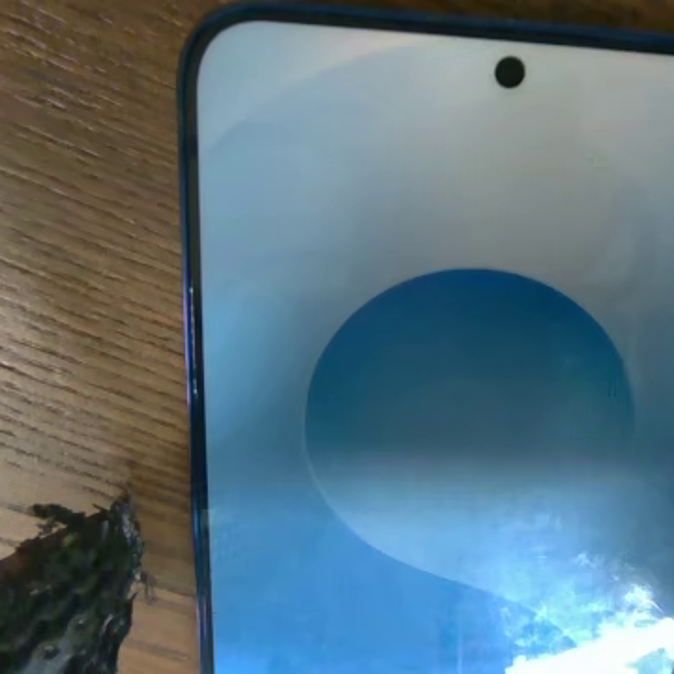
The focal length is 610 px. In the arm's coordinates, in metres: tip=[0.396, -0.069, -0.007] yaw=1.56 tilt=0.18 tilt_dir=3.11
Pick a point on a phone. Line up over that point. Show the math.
Phone: pixel (498, 199)
Going straight down, the gripper lands at: (422, 553)
Offset right in the image ≈ 0.009 m
Offset up in the image ≈ 0.055 m
Image right, in the arm's axes = (cos(yaw), sin(yaw)) = (cos(1.56), sin(1.56)) = (0.011, 1.000)
Image up, in the arm's axes = (-sin(yaw), cos(yaw)) = (-1.000, 0.011)
Move = offset right × image right + offset up × image up = 0.009 × (0.011, 1.000) + 0.055 × (-1.000, 0.011) = (-0.055, 0.010) m
Target = tip + move = (0.396, -0.069) + (-0.055, 0.010) = (0.341, -0.059) m
Distance to move = √((-0.055)² + 0.010²) = 0.056 m
Lined up before moving (within 0.02 m)? 0.056 ≥ 0.02, so no
